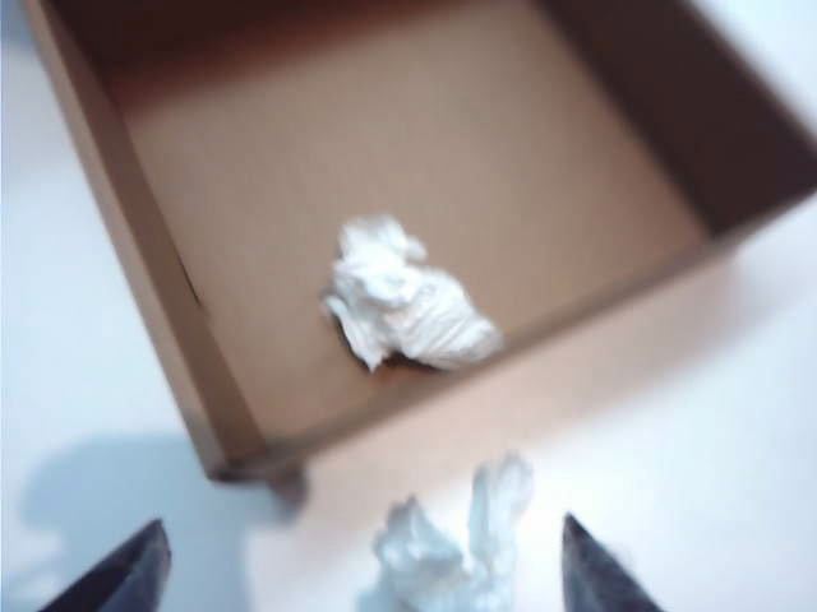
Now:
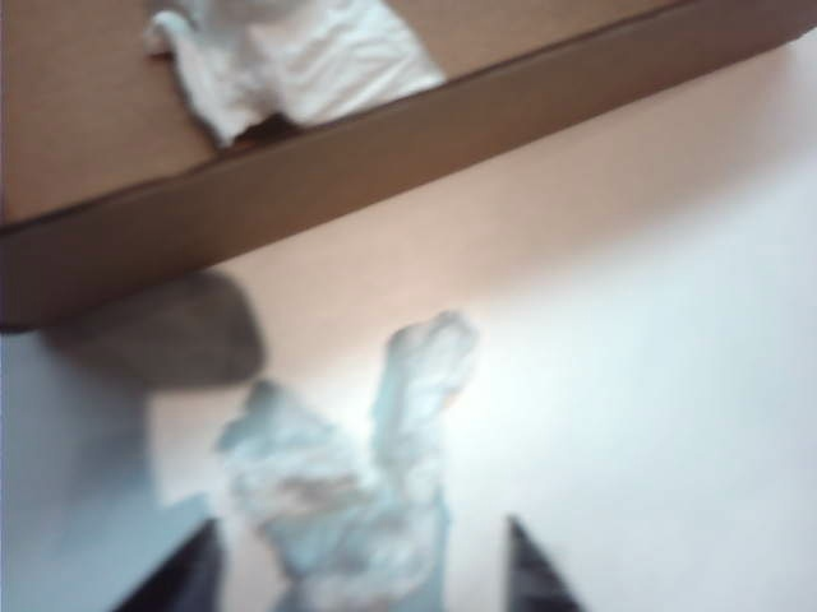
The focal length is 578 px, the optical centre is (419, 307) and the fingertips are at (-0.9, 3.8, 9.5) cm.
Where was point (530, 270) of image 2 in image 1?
[565, 422]
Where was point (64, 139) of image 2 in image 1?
[280, 374]
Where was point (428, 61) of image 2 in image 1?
[478, 315]
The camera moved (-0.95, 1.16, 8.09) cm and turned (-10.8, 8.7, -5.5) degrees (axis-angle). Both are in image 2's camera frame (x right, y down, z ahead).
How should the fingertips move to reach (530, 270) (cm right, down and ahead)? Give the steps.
Same point in image 1: (565, 422)
Lens distortion: small
With the camera's turn undone = (565, 422) rotated by (10.8, -8.7, 5.5) degrees = (466, 319)
Disparity in x = 466 - 530 = -64 px
Pixels from centre = 466 - 419 = 47 px
Depth = (focal length × move right - pixels from centre × move ahead) / disparity = (578 × (-0.95) - 47 × 8.09) / (-64) = (-549.1 - 380.23) / (-64) = -929.33 / (-64) = 14.5 cm
Right of the camera = (x - centre x) × depth / focal length = (530 - 419) × 14.5 / 578 = 2.8 cm
Down from the camera = (y - centre y) × depth / focal length = (270 - 307) × 14.5 / 578 = -0.9 cm
Offset = (right, down, depth) - fingertips = (2.8, -0.9, 14.5) - (-0.9, 3.8, 9.5) = (3.7, -4.7, 5.0) cm
Between the fingers? no
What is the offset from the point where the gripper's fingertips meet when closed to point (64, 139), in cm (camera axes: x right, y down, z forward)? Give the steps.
Same point in image 1: (280, 374)
Lens distortion: small
With the camera's turn undone = (280, 374) rotated by (10.8, -8.7, 5.5) degrees = (182, 247)
Disparity in x = 182 - 64 = 118 px
Pixels from centre = 182 - 419 = -237 px
Depth = (focal length × move right - pixels from centre × move ahead) / disparity = (578 × (-0.95) - (-237) × 8.09) / 118 = (-549.1 - (-1917.33)) / 118 = 1368.23 / 118 = 11.6 cm
Right of the camera = (x - centre x) × depth / focal length = (64 - 419) × 11.6 / 578 = -7.1 cm
Down from the camera = (y - centre y) × depth / focal length = (139 - 307) × 11.6 / 578 = -3.4 cm
Offset = (right, down, depth) - fingertips = (-7.1, -3.4, 11.6) - (-0.9, 3.8, 9.5) = (-6.2, -7.2, 2.1) cm
Between the fingers? no
